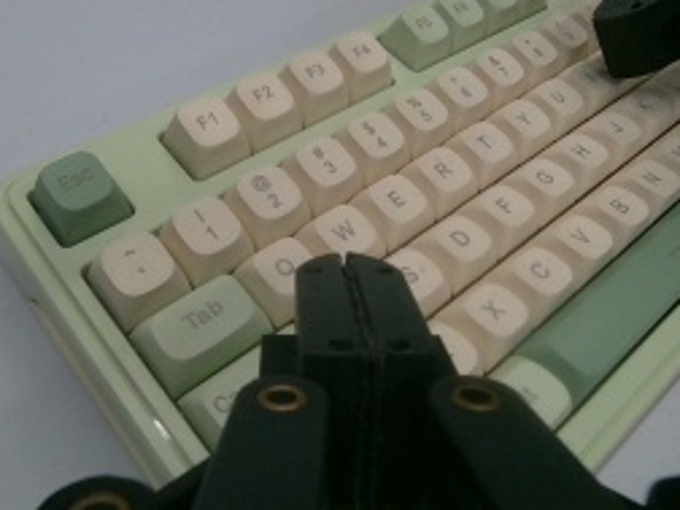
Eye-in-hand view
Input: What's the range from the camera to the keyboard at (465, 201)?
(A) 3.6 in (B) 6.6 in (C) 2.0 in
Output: B
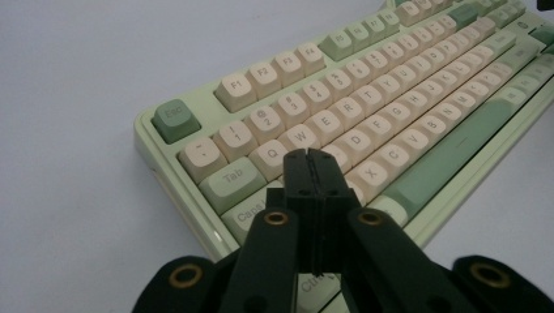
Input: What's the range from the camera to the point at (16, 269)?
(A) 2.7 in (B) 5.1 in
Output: B
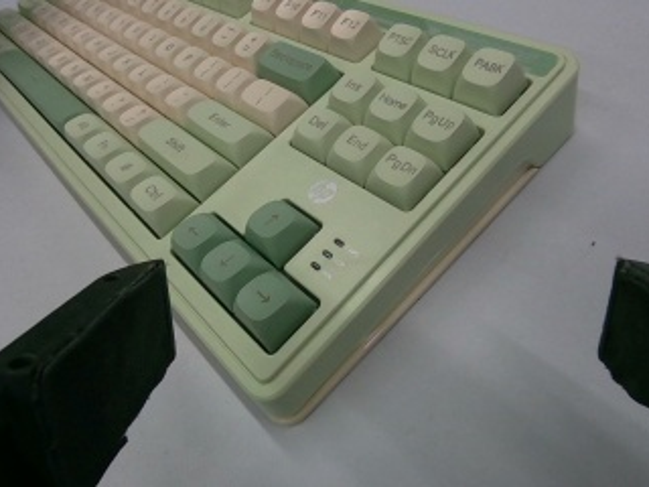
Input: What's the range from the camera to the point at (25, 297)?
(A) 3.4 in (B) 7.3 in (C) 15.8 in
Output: B
